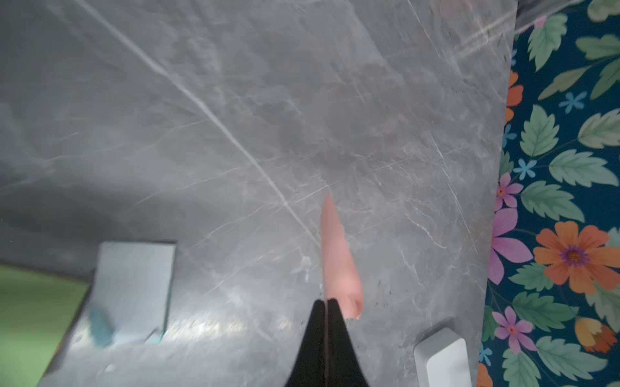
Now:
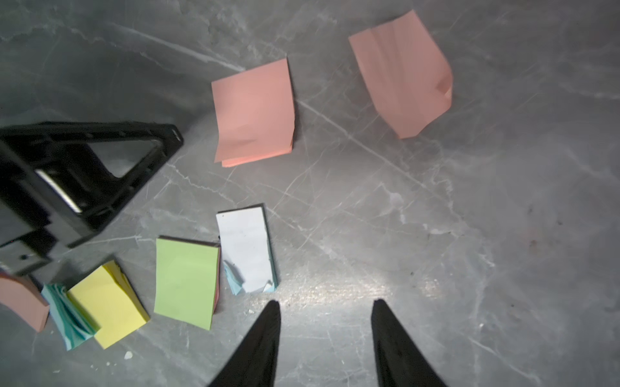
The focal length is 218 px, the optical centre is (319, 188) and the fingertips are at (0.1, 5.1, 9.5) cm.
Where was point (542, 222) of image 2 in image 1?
[383, 291]
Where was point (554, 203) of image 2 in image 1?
[390, 280]
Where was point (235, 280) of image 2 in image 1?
[102, 329]
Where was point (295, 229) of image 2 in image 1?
[207, 273]
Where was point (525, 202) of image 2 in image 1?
[378, 277]
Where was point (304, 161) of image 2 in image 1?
[238, 211]
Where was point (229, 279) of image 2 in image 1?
[90, 327]
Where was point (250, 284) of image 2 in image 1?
[125, 333]
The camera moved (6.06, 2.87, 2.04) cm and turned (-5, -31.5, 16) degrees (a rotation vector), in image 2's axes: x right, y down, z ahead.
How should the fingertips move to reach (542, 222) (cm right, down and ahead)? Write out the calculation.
Match in image 1: (383, 291)
Lens distortion: small, but non-square pixels can throw off triangulation
Depth by eye: about 16.5 cm
Right of the camera = (x - centre x) * depth / focal length = (542 - 319) * 16.5 / 218 = 16.9 cm
Down from the camera = (y - centre y) * depth / focal length = (222 - 188) * 16.5 / 218 = 2.6 cm
Offset = (right, down, depth) - fingertips = (16.9, 2.6, 16.5) - (0.1, 5.1, 9.5) = (16.8, -2.5, 7.0) cm
Between the fingers? no
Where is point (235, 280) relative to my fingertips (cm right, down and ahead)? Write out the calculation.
Match in image 1: (102, 329)
Lens distortion: small
Without the rotation = (102, 329) rotated by (5, 31.5, -16) degrees = (299, 299)
Disparity in x = 299 - 235 = 64 px
Pixels from centre = 299 - 319 = -20 px
Depth = (focal length * move right - pixels from centre * move ahead) / disparity = (218 * 6.06 - (-20) * 2.04) / 64 = (1321.08 - (-40.8)) / 64 = 1361.88 / 64 = 21.3 cm
Right of the camera: about -8.3 cm
Down from the camera: about 8.4 cm
Offset = (right, down, depth) - fingertips = (-8.3, 8.4, 21.3) - (0.1, 5.1, 9.5) = (-8.4, 3.3, 11.8) cm
Between the fingers? no
